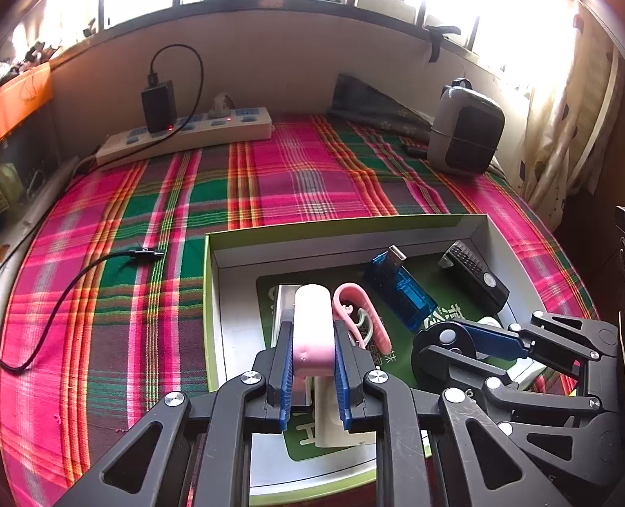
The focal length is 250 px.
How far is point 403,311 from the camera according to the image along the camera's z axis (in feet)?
0.502

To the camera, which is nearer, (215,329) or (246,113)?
(215,329)

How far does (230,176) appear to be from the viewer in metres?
0.241

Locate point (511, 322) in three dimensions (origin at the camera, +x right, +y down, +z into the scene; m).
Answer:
(0.176, 0.059, 0.165)

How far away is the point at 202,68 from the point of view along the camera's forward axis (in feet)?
0.854

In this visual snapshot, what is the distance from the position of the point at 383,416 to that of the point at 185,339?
123 millimetres

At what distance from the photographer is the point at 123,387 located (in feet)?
0.344

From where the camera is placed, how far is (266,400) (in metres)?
0.069

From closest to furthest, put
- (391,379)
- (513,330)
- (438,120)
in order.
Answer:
1. (391,379)
2. (513,330)
3. (438,120)

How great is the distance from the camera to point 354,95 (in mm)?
366

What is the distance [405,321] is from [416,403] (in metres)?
0.092

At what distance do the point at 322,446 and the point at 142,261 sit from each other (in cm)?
17.7

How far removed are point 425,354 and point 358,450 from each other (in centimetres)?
6.5

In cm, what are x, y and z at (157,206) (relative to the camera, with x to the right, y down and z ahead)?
(-14.8, -4.7, 20.6)

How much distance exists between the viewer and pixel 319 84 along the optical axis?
0.358 meters

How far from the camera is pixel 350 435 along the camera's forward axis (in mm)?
91

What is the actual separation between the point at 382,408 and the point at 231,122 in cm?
33.8

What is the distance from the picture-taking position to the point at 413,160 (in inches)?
13.00

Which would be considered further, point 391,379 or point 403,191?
point 403,191

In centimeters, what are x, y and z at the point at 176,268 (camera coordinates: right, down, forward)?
(-9.9, 1.0, 16.4)

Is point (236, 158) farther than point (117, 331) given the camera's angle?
Yes

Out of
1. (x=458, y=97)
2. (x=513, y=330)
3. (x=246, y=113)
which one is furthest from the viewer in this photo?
(x=246, y=113)

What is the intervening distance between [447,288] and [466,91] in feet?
0.854
